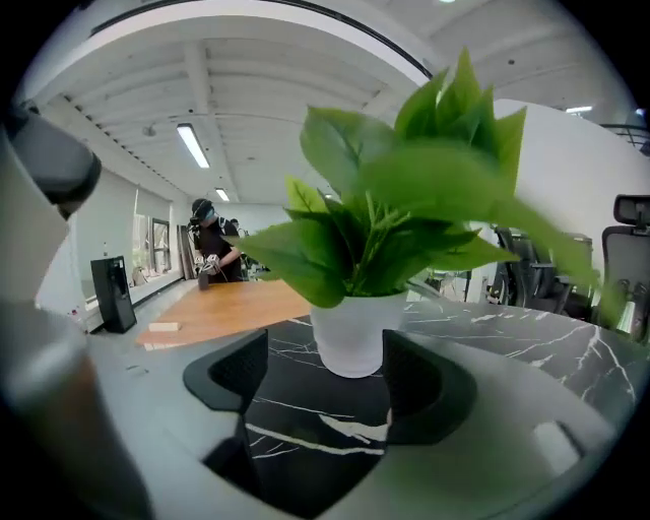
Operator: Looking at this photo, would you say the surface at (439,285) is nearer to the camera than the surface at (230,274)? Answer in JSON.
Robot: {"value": true}
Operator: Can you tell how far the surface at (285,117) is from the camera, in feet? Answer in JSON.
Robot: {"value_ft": 5.4}
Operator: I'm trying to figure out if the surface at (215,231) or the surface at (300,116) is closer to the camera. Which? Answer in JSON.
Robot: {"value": "surface at (215,231)"}
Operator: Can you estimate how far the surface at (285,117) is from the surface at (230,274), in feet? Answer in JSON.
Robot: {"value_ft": 7.2}
